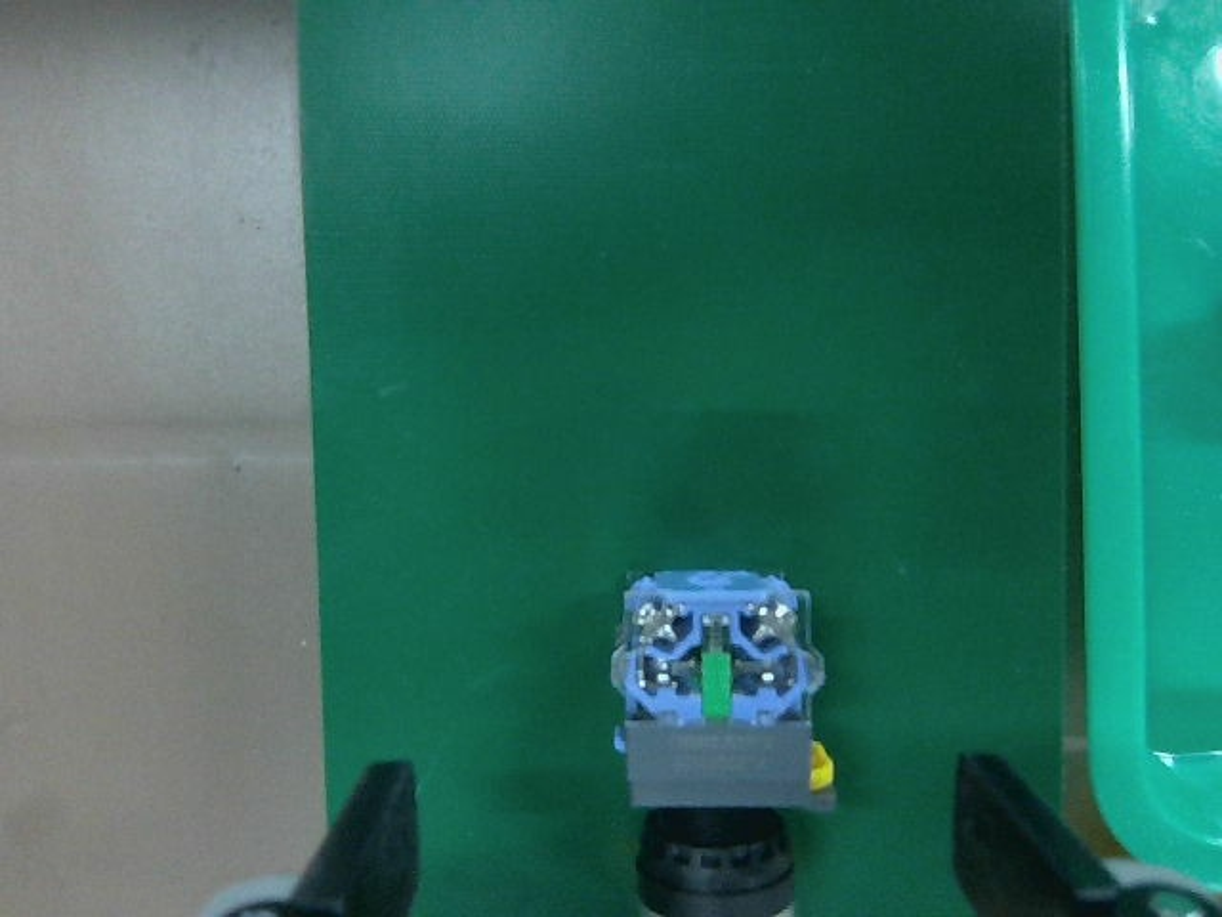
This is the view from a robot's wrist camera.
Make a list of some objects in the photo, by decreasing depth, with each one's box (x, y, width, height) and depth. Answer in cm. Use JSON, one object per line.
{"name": "green plastic tray", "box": [1073, 0, 149, 885], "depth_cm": 23.5}
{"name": "green mat", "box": [300, 0, 771, 917], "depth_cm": 17.2}
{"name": "black cylindrical knob", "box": [636, 808, 158, 109], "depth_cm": 15.9}
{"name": "blue mechanical component", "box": [611, 569, 223, 239], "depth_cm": 15.0}

